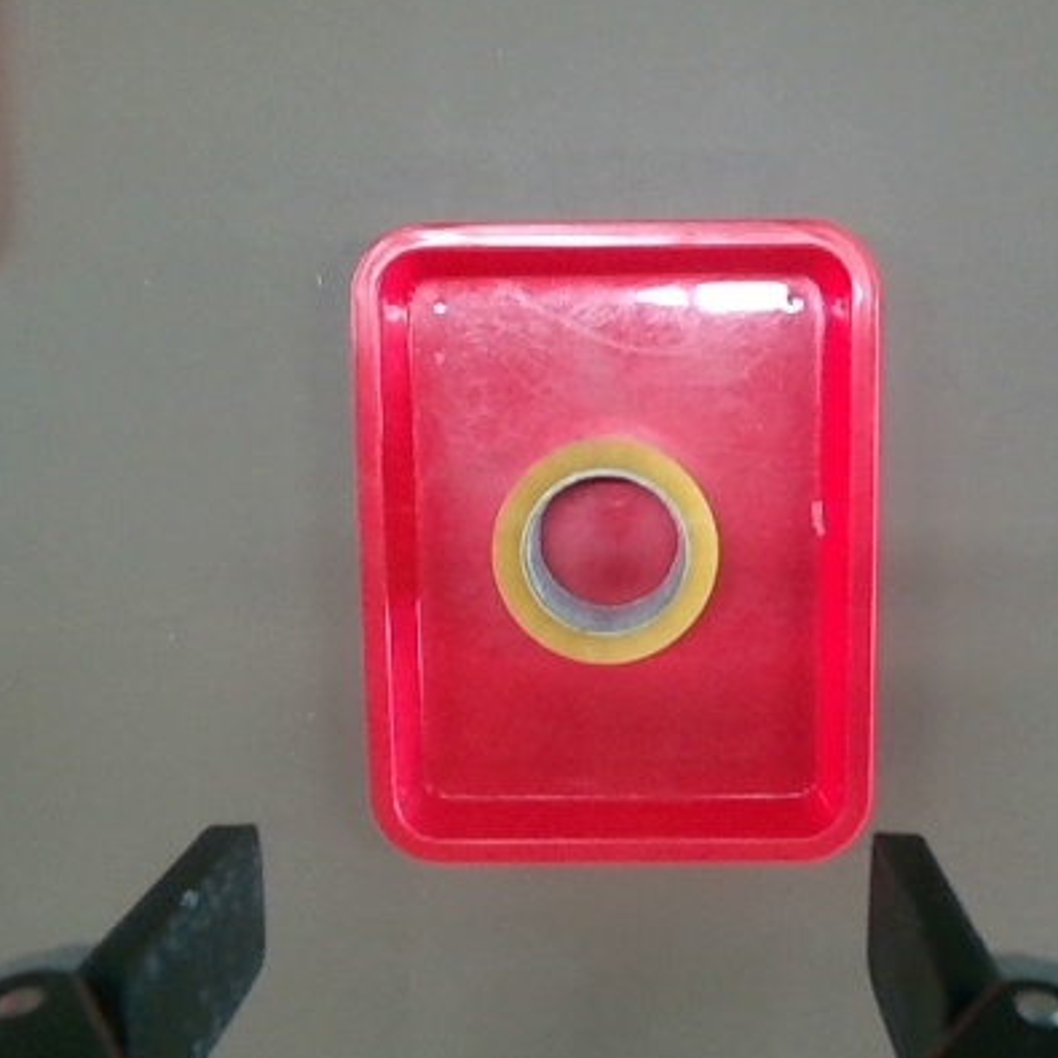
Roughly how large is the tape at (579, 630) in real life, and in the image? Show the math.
True span ≈ 11.2 cm
Edge pixels: (605, 437), (605, 662)
Span in pixels = 662 - 437 = 225 px
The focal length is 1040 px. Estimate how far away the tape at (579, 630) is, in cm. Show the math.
Distance from the camera = focal length · true span / span in pixels = 1040 · 11.2 / 225 = 51.8 cm
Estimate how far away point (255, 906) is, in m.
0.152
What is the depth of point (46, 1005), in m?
0.107
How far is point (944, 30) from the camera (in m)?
0.533
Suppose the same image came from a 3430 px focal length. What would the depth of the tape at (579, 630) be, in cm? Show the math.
Distance from the camera = focal length · true span / span in pixels = 3430 · 11.2 / 225 = 170.7 cm
